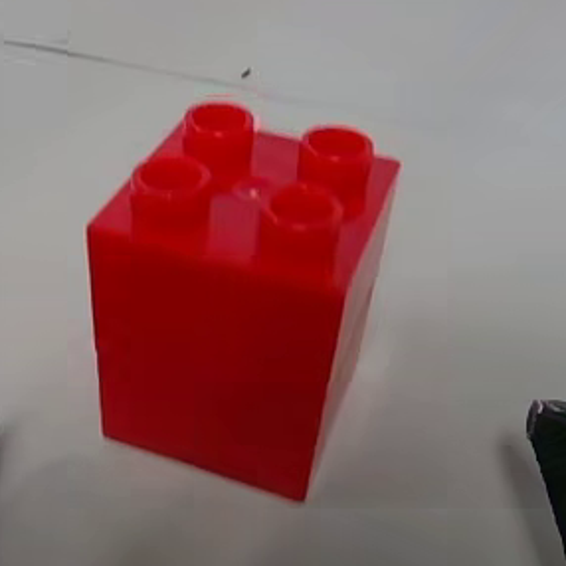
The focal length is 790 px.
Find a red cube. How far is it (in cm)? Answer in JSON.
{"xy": [240, 301], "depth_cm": 9.5}
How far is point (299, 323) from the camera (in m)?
0.09
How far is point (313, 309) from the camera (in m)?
0.09
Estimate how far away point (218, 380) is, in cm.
10.4
